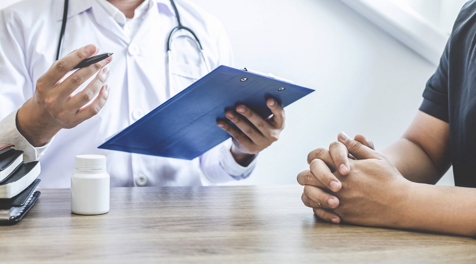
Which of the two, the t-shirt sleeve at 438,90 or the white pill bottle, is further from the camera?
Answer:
t-shirt sleeve
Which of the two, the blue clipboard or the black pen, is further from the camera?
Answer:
blue clipboard
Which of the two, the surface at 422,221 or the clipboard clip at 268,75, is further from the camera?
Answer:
clipboard clip at 268,75
